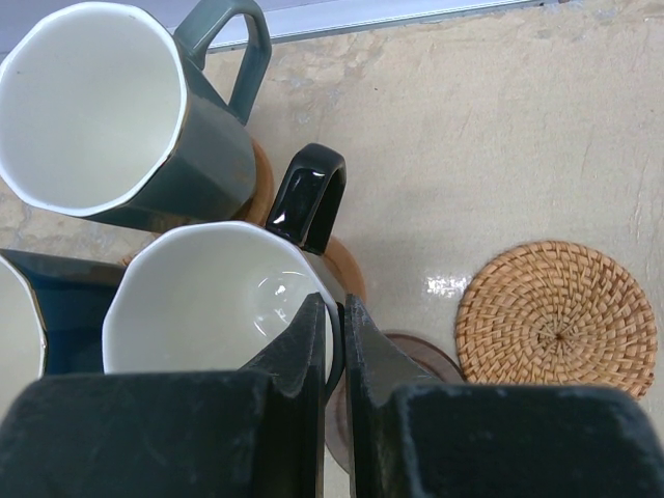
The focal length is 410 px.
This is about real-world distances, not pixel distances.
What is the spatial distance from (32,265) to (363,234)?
0.17 meters

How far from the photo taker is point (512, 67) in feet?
0.81

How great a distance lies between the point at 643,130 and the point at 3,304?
34.0 cm

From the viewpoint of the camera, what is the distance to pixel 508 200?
24.2 cm

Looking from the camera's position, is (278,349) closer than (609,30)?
Yes

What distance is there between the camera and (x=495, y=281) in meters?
0.24

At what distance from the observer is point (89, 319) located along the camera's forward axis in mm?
169

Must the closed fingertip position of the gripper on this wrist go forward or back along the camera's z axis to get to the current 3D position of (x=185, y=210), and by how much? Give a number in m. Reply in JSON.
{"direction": "forward", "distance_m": 0.035}

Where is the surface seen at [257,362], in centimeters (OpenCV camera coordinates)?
(-1.7, 2.2, 8.5)

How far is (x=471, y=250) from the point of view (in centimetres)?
24.3

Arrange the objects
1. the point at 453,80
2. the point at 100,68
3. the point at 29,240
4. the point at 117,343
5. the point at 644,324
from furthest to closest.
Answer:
the point at 29,240, the point at 453,80, the point at 644,324, the point at 100,68, the point at 117,343

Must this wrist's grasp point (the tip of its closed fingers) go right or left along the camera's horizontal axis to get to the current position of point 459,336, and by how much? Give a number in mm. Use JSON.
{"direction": "right", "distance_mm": 70}

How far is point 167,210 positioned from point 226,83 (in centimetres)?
14.0

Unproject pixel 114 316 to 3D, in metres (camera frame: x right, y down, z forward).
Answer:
(-0.078, 0.021, 0.139)

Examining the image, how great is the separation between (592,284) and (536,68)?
133mm

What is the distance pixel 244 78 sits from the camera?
0.21m

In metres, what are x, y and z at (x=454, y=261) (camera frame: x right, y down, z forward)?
(0.068, 0.004, 0.244)

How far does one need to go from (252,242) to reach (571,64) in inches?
8.89

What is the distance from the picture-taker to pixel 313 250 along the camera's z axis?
0.16m

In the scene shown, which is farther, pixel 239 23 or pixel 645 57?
pixel 239 23

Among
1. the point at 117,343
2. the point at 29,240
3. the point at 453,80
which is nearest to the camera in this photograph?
the point at 117,343

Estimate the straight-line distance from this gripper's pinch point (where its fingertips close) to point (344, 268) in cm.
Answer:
9.8

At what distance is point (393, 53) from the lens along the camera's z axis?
25.9 centimetres

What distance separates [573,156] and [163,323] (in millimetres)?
236

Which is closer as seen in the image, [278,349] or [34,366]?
[278,349]

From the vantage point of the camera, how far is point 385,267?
24.9 centimetres

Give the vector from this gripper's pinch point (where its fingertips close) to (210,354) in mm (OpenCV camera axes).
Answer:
(-49, 21, 9)
